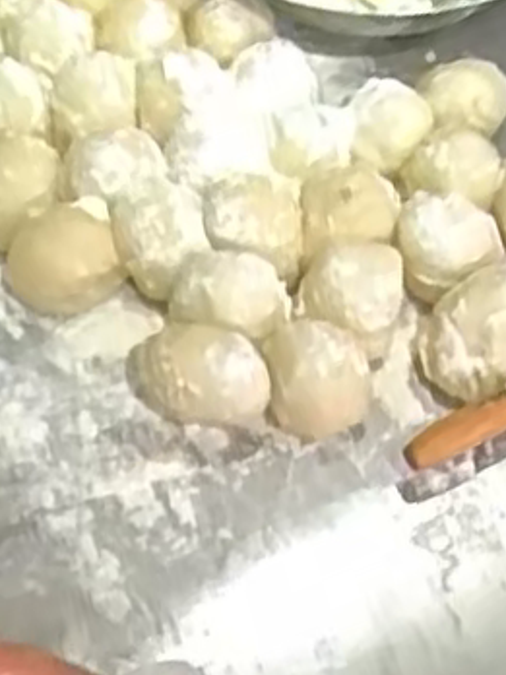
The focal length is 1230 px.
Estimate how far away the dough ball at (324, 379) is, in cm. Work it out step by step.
Edge pixels: (308, 317), (308, 442)
Physical span ≈ 6.0 cm
Span in the image = 442 − 317 = 125 px
Depth = focal length × physical span ÷ span in the image = 1230 × 6.0 ÷ 125 = 59.0 cm
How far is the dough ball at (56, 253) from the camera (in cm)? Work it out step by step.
Edge pixels: (3, 271), (123, 271)
Physical span ≈ 6.2 cm
Span in the image = 123 − 3 = 120 px
Depth = focal length × physical span ÷ span in the image = 1230 × 6.2 ÷ 120 = 63.5 cm
